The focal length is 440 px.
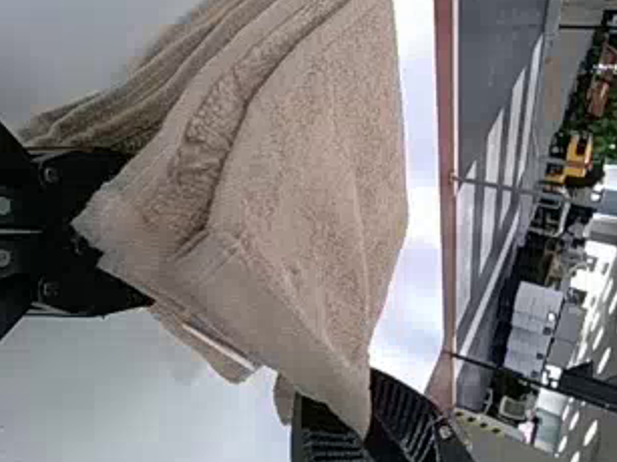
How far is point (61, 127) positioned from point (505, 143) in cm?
538.3

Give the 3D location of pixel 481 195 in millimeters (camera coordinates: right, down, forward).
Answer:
(1819, -370, 4491)

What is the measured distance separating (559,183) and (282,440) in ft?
31.50

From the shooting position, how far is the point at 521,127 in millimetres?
5395

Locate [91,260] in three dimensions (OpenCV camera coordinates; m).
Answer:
(-0.069, 0.009, 0.142)

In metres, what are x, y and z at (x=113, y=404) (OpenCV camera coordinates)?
(-0.093, 0.083, 0.211)

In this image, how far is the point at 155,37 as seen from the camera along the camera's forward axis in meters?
0.18

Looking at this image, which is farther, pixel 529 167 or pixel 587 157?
pixel 587 157

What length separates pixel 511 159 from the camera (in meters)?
5.42

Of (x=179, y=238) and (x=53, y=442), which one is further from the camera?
(x=53, y=442)

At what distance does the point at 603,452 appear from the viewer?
241.82 inches

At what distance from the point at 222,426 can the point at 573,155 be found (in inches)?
383.94

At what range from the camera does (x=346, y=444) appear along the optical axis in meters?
0.17

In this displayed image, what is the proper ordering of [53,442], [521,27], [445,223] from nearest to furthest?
1. [53,442]
2. [445,223]
3. [521,27]

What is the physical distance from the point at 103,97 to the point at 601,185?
32.911 feet

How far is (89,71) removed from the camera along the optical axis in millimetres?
165

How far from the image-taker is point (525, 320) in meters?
7.79

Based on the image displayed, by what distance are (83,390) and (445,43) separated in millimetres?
2925

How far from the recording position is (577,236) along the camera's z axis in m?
7.92

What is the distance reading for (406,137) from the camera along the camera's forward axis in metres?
0.42

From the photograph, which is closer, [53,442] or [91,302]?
[91,302]

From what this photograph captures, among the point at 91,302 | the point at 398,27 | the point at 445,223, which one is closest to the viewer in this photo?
the point at 91,302

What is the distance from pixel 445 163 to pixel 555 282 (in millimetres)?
6160
